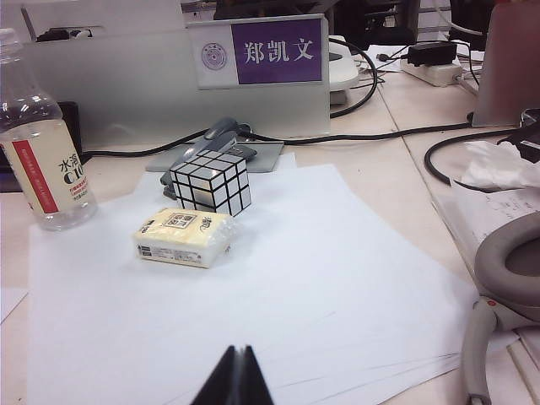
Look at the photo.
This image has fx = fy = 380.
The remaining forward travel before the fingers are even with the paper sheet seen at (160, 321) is 0.14 m.
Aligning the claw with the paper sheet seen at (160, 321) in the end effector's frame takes 0.08 m left and 0.15 m down.
